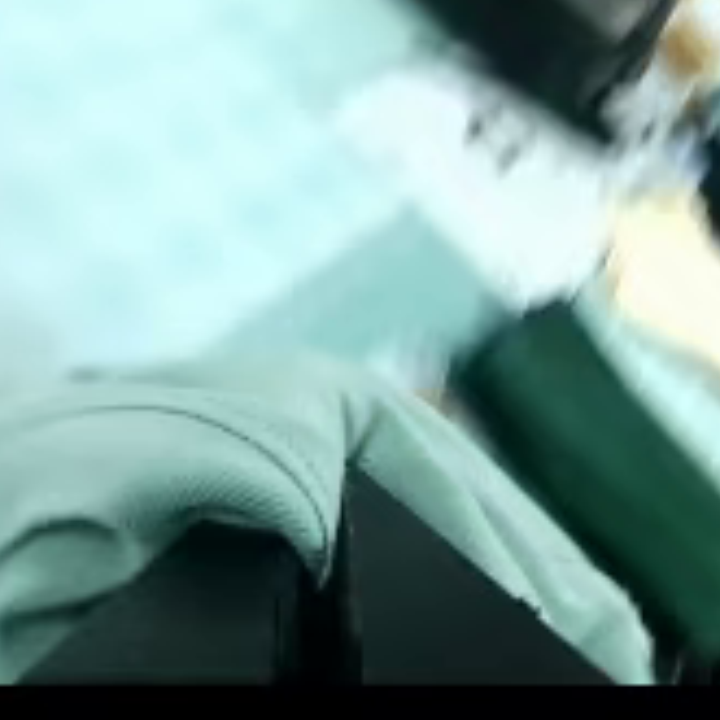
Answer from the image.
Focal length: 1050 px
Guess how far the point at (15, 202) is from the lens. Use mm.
About 574 mm from the camera.
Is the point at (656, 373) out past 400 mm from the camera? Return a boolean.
true
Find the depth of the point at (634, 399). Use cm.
It's about 77.7 cm away.
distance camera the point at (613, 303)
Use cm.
That's 90.7 cm.
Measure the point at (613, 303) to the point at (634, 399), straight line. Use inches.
Roughly 6.0 in.
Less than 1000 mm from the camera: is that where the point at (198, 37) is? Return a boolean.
true
